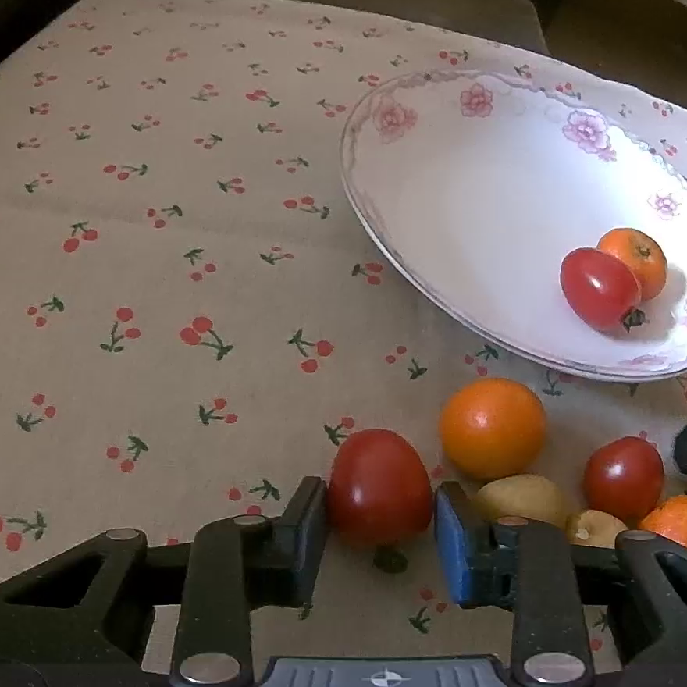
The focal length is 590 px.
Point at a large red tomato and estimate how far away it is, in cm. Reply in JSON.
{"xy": [379, 487], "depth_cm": 14.6}
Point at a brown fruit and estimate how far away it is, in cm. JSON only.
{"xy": [520, 500], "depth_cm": 16.7}
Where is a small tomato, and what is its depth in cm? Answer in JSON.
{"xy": [624, 478], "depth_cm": 18.2}
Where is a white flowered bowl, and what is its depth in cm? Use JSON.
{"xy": [465, 199], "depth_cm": 25.9}
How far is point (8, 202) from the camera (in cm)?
20.3
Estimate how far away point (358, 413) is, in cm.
19.6
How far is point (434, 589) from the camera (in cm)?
16.9
